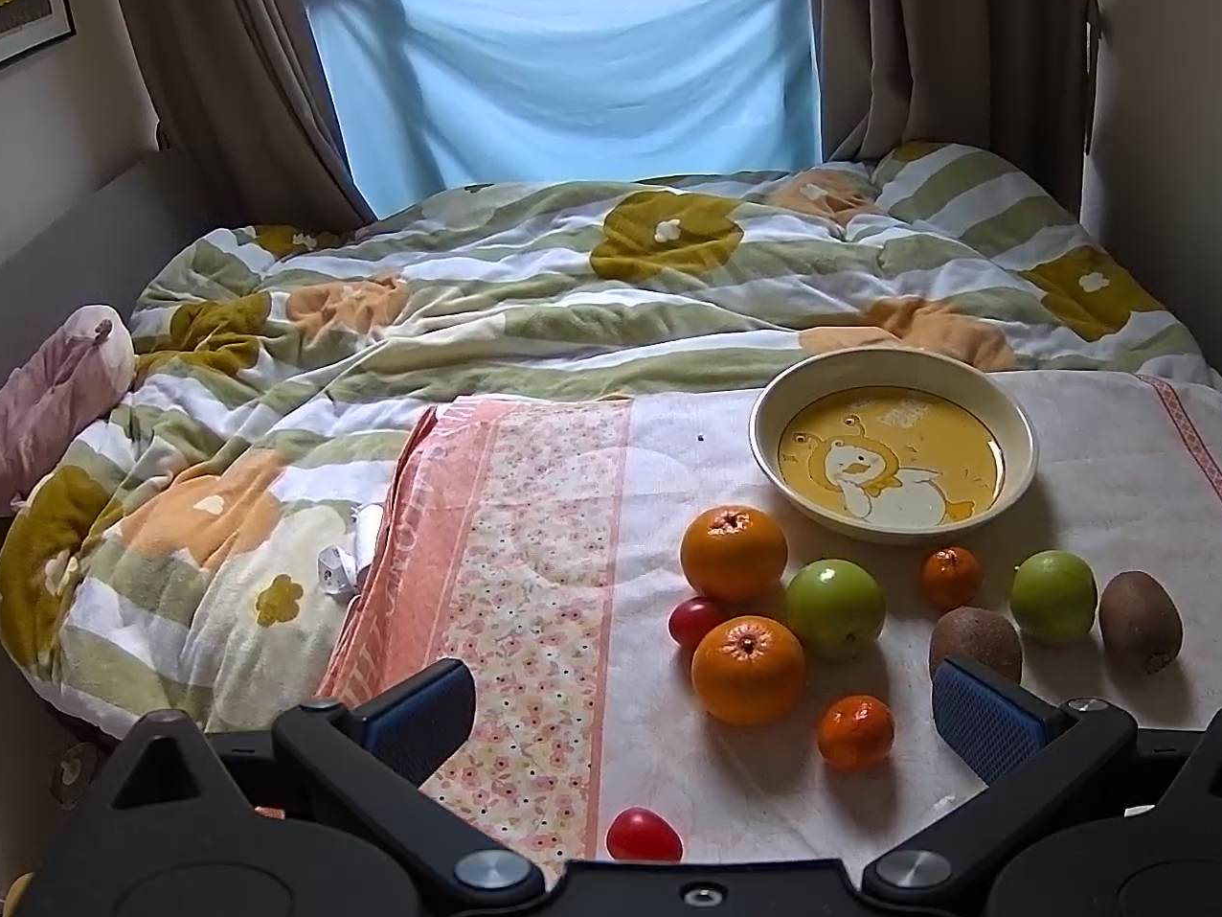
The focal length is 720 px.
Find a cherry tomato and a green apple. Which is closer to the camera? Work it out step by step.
Cherry tomato: at (637, 837), depth ≈ 30.7 cm
Green apple: at (834, 605), depth ≈ 36.9 cm
Compare the depths: 30.7 < 36.9
Closer: cherry tomato
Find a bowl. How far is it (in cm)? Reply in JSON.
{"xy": [893, 445], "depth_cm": 50.7}
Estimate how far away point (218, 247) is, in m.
1.16
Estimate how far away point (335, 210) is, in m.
1.47
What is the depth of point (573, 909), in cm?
5.7
